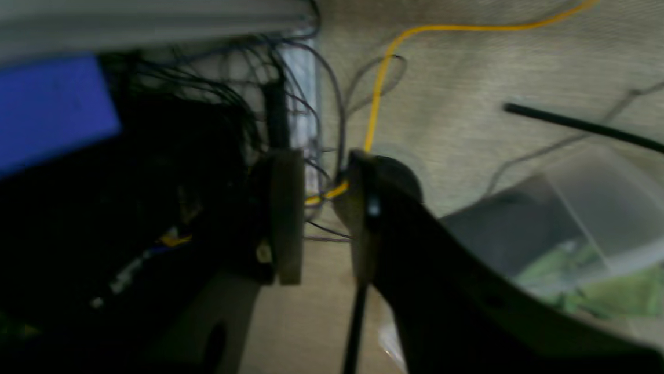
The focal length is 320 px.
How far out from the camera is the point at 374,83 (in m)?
0.642

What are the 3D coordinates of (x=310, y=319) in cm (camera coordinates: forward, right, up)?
(100.5, -6.8, -42.2)

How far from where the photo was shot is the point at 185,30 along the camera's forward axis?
0.260 metres

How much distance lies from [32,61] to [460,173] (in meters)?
0.681

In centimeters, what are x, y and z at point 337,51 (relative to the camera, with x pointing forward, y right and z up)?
(63.0, 1.0, 26.7)

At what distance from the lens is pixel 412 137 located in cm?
67.3

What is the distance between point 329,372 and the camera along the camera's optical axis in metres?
1.105

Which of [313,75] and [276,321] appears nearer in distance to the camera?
[313,75]

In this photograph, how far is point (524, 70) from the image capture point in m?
0.576

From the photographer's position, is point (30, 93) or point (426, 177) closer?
point (30, 93)

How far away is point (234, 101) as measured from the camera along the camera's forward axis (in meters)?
0.723

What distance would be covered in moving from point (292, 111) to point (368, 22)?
0.755 feet

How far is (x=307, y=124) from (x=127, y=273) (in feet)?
1.433

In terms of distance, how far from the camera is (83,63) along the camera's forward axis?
16.7 centimetres

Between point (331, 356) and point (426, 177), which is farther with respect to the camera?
point (331, 356)

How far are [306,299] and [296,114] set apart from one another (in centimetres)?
57.2

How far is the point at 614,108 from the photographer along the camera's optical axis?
22.45 inches

